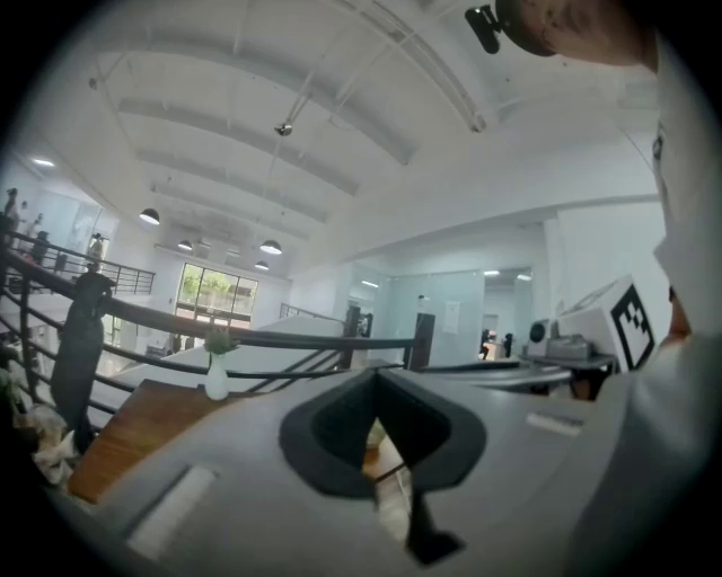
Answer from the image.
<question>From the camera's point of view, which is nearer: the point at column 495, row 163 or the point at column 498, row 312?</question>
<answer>point at column 495, row 163</answer>
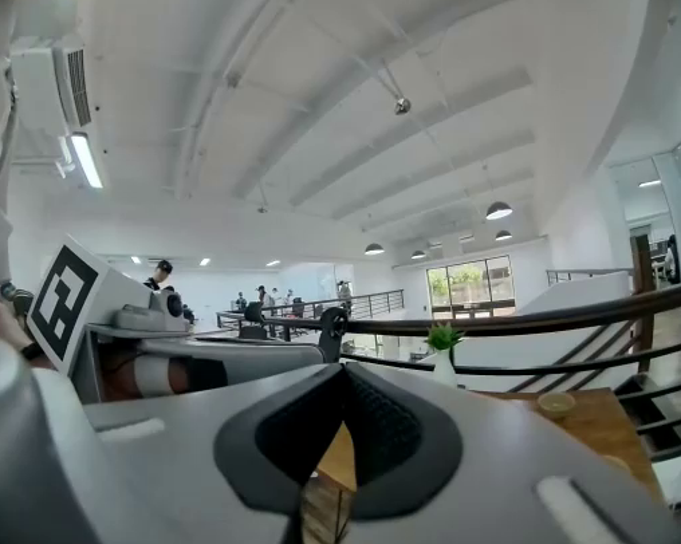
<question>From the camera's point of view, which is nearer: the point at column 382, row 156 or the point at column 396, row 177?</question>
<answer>point at column 382, row 156</answer>
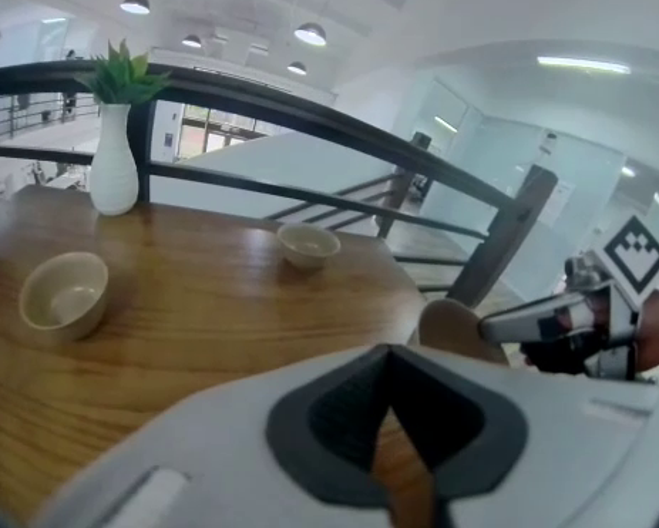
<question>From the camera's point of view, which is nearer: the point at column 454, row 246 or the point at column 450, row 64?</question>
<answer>point at column 450, row 64</answer>
